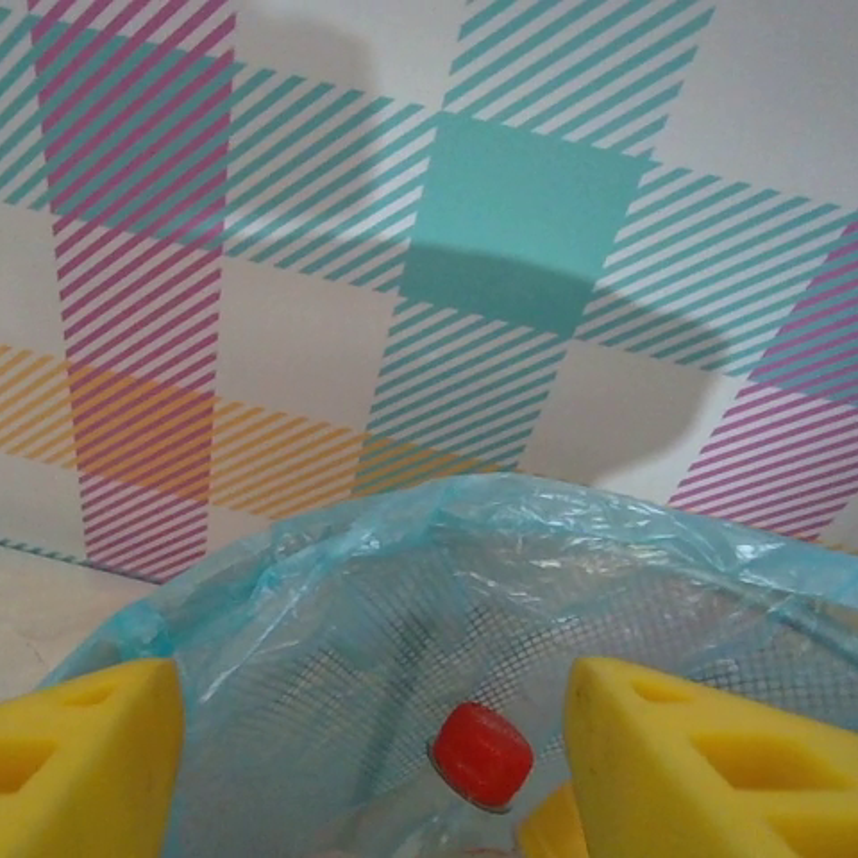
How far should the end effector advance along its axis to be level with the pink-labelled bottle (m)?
0.081
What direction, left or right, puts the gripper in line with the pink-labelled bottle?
right
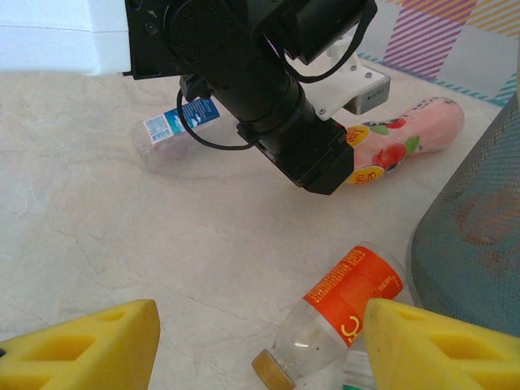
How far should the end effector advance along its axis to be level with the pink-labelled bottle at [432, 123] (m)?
0.301
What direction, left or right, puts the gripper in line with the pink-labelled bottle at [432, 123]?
right
